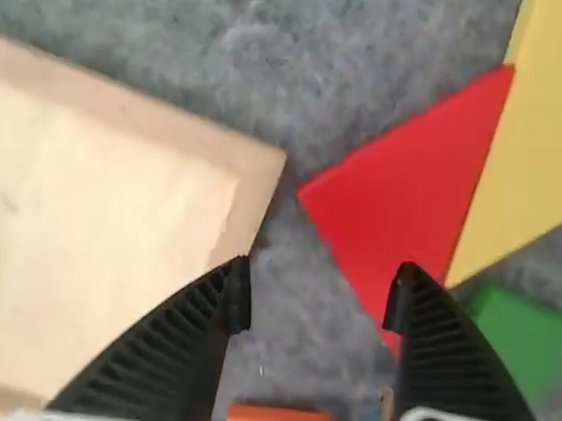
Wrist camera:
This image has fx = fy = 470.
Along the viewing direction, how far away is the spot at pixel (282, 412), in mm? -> 169 millimetres
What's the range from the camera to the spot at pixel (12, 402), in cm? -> 16.4 centimetres
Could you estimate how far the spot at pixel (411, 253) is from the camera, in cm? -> 15.3 centimetres
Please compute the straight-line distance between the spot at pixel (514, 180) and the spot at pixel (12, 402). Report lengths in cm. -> 18.1 centimetres
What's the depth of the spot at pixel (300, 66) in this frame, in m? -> 0.145 metres
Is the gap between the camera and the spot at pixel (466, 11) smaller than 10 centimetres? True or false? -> False
